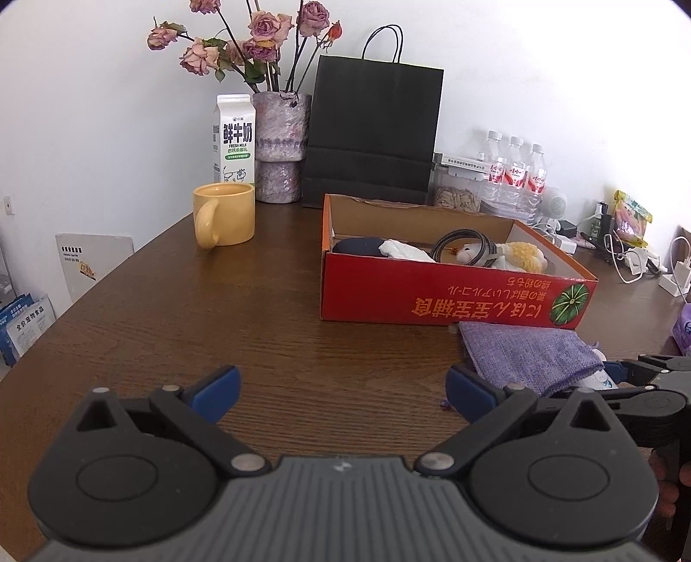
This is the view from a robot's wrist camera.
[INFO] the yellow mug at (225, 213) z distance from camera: 42.0 centimetres
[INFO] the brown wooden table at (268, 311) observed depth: 31.6 centimetres
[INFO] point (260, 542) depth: 3.7 centimetres
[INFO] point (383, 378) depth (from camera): 24.8 centimetres
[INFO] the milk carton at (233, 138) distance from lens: 54.2 centimetres
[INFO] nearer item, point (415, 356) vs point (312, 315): point (415, 356)
